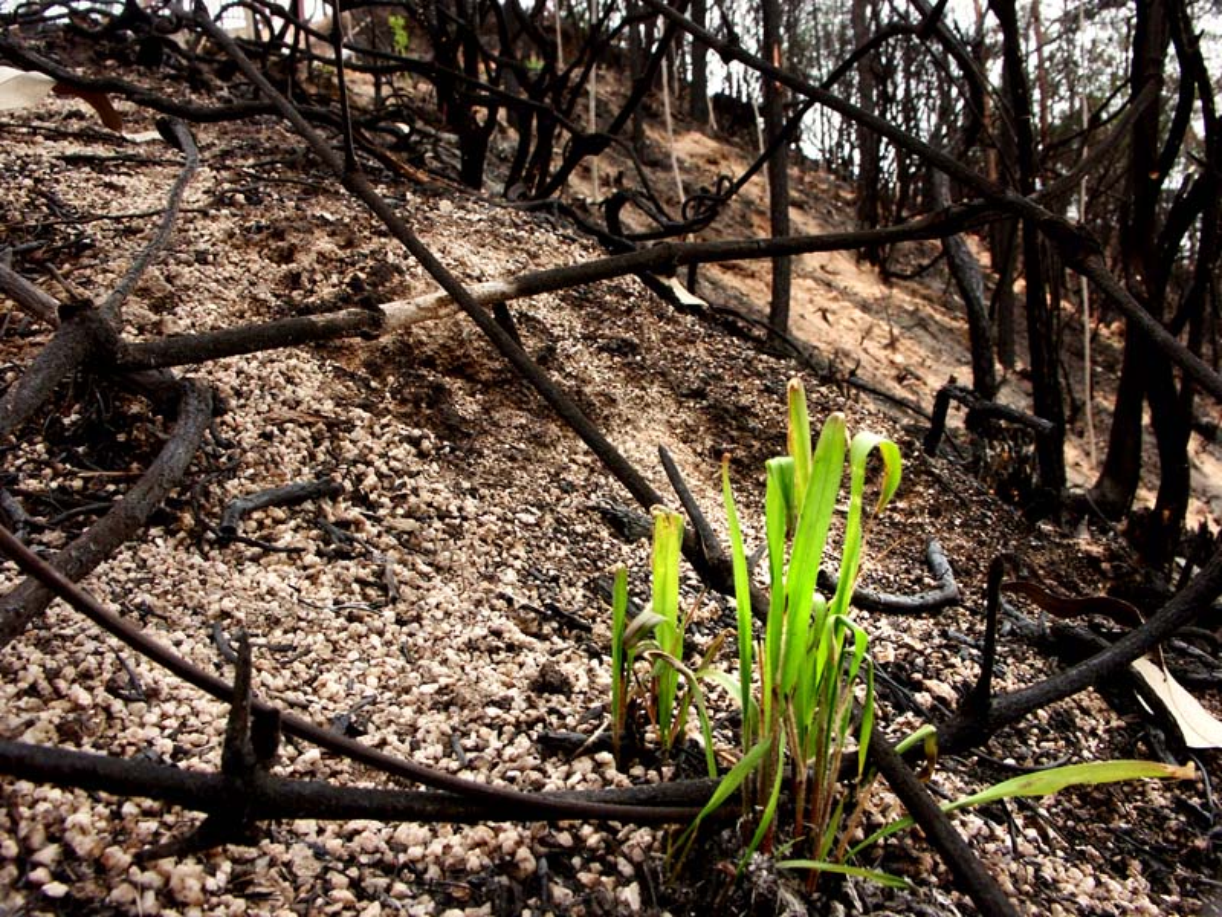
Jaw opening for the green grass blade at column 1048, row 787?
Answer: 1.2 centimeters.
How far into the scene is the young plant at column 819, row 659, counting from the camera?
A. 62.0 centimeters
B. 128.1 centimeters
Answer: A. 62.0 centimeters
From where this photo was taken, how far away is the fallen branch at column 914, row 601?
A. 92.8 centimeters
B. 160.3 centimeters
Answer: A. 92.8 centimeters
